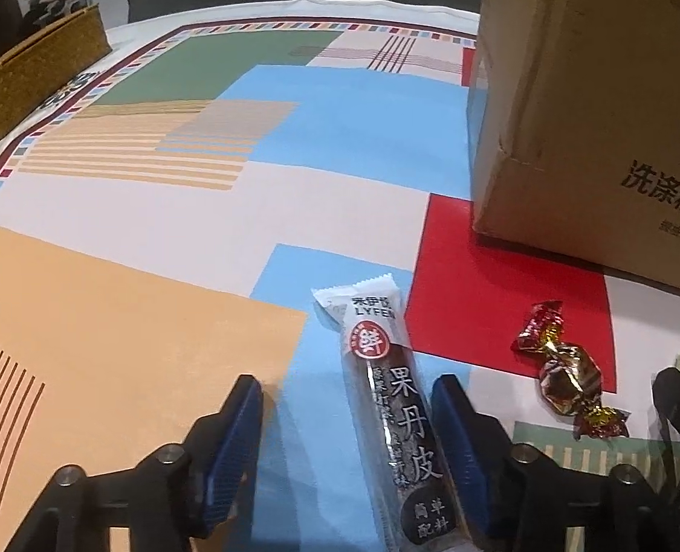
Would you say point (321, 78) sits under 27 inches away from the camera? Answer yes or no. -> Yes
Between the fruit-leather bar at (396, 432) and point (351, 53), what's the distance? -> 13 inches
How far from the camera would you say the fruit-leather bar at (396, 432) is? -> 4 inches
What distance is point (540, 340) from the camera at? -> 5 inches
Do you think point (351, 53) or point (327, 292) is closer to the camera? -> Point (327, 292)
